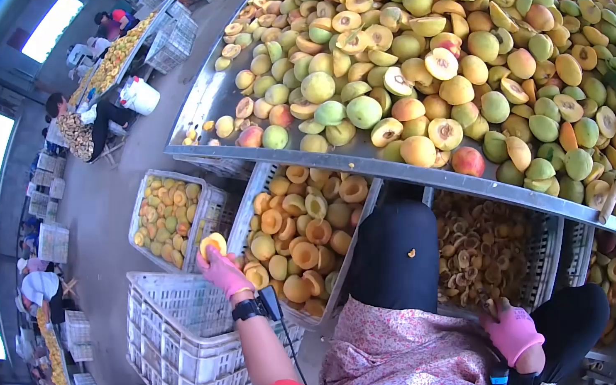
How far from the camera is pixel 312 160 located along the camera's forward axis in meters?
0.452

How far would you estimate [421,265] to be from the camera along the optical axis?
0.360 metres

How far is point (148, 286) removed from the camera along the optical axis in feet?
1.927

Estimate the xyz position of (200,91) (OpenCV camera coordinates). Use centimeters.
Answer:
(-35.8, -33.9, 74.7)

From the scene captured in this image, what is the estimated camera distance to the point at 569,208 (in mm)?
248

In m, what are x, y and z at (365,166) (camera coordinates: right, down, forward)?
(0.093, -0.043, 0.410)

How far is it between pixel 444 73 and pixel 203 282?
878 mm

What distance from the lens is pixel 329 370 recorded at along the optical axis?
435mm

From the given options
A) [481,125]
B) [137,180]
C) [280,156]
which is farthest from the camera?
[137,180]

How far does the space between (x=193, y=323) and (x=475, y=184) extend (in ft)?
3.012

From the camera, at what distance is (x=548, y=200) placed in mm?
265

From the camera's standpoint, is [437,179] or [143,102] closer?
[437,179]

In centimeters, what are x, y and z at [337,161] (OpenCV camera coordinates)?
(5.0, -5.4, 43.5)

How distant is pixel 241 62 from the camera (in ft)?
2.452

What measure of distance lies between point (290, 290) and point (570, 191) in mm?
659

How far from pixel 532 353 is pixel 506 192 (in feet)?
0.852

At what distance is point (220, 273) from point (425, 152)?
43.8 cm

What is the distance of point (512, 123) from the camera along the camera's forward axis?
0.339 metres

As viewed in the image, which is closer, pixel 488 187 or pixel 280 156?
pixel 488 187

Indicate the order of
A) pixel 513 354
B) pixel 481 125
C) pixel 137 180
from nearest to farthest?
pixel 513 354
pixel 481 125
pixel 137 180

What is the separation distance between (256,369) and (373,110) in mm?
493

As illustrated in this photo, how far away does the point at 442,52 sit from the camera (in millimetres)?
364
